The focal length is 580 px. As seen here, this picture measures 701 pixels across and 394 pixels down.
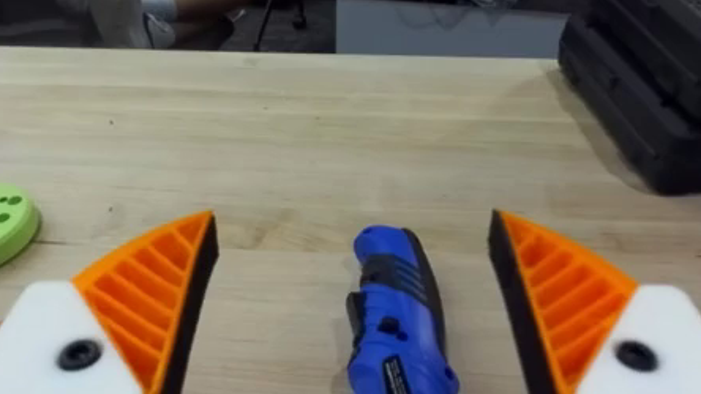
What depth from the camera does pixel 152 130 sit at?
52.7 cm

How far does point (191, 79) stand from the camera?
0.60m

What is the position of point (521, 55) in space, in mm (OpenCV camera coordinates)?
(433, -358, 1460)

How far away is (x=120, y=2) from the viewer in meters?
1.39

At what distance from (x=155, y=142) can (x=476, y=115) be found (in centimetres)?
29.6

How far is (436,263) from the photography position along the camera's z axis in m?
0.40

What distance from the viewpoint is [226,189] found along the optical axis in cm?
46.0

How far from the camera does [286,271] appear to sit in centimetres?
39.1

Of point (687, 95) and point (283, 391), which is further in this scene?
point (687, 95)

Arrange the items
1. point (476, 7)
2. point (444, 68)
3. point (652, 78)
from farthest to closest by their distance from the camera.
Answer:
point (476, 7), point (444, 68), point (652, 78)

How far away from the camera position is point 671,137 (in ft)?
1.40

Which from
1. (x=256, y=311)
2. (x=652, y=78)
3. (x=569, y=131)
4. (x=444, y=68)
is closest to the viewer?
(x=256, y=311)

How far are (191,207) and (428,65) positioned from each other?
31.8 centimetres

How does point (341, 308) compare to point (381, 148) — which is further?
point (381, 148)

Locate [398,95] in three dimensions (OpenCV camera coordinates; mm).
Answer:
(48, -102, 578)

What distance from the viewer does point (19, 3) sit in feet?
4.70

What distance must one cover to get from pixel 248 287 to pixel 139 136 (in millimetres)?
219

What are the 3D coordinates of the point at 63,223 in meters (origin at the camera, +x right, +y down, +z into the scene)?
(-0.213, 0.019, 0.429)

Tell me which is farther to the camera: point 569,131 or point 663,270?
point 569,131

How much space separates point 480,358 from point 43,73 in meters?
0.54

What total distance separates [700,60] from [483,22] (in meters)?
1.12

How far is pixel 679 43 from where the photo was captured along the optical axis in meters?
0.43

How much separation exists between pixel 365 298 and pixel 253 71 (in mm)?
362
